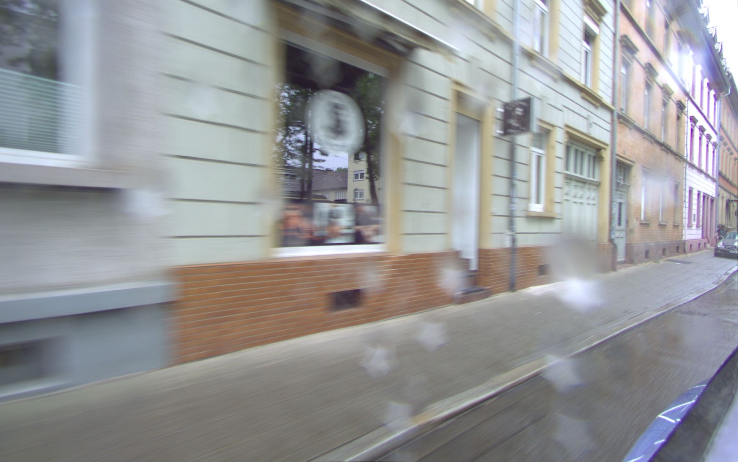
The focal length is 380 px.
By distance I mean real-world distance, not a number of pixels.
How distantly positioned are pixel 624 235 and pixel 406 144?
11.6 meters

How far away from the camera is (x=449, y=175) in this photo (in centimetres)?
745

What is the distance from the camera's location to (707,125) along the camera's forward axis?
73.4 feet

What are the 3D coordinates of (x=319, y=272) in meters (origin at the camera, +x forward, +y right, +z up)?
(4.46, -0.52, -0.51)

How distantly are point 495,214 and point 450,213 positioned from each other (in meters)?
1.41

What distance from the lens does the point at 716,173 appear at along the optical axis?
25.4 metres

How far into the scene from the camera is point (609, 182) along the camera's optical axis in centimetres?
1138

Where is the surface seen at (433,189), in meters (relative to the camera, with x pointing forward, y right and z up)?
(5.97, 1.09, 0.56)

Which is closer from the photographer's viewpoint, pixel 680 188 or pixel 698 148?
pixel 680 188

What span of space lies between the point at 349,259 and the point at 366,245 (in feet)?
1.90

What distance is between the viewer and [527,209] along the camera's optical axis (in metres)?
8.01

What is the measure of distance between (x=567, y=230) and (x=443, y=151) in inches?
228

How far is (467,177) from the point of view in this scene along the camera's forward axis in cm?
738

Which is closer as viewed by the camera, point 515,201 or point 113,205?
point 113,205

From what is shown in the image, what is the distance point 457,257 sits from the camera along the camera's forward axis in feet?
21.1

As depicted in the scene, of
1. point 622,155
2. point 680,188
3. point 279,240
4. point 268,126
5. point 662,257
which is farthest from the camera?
point 680,188

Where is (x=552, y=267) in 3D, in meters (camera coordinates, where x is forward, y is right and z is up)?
(8.69, 4.29, -0.90)

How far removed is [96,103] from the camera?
3.07 m

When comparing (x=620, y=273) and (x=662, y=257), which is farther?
(x=662, y=257)

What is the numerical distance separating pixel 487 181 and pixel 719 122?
30654 millimetres

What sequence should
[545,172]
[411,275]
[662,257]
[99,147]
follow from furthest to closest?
[662,257], [545,172], [411,275], [99,147]

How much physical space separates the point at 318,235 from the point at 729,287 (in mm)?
11720

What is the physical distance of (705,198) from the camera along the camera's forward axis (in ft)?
75.8
